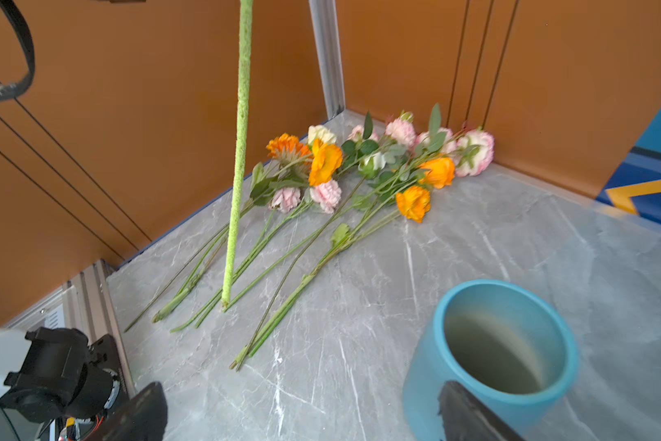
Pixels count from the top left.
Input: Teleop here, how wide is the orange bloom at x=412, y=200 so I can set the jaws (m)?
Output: Probably around 0.06 m.
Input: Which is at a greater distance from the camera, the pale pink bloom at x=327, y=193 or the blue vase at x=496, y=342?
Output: The pale pink bloom lies farther out.
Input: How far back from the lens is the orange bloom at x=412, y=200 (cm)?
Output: Its depth is about 47 cm.
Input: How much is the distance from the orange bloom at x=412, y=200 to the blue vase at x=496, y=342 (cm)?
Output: I'd say 30 cm.
